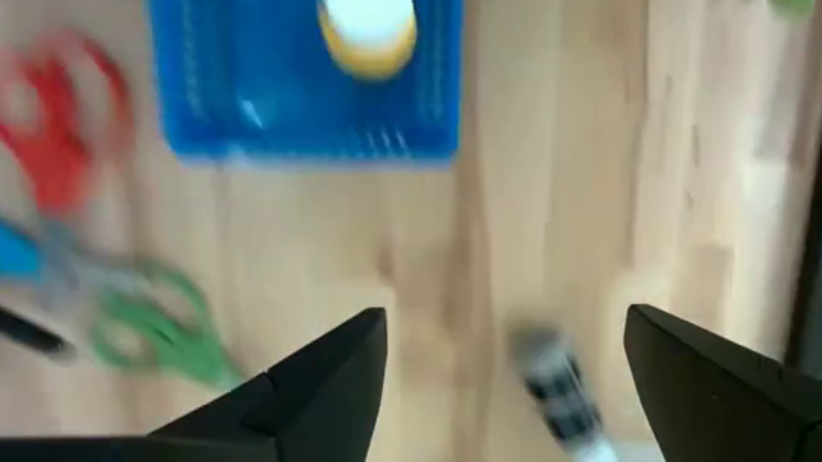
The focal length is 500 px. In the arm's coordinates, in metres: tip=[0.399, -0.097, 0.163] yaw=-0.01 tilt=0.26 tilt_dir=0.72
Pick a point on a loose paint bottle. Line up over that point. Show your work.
Loose paint bottle: pixel (553, 388)
Going straight down, the gripper lands at: (431, 226)
Error right in the picture ≈ 0.066 m
Error up in the picture ≈ -0.089 m
Picture right, in the arm's axes = (cos(yaw), sin(yaw)) = (cos(-0.01), sin(-0.01)) = (1.000, -0.010)
Picture up, in the arm's axes = (-sin(yaw), cos(yaw)) = (0.010, 1.000)
Move = error right × picture right + error up × picture up = 0.066 × (1.000, -0.010) + (-0.089) × (0.010, 1.000) = (0.065, -0.090) m
Goal = tip + move = (0.399, -0.097) + (0.065, -0.090) = (0.464, -0.187) m
Distance to move = √(0.065² + (-0.090)²) = 0.111 m
Lined up before moving (within 0.02 m)? 0.111 ≥ 0.02, so no
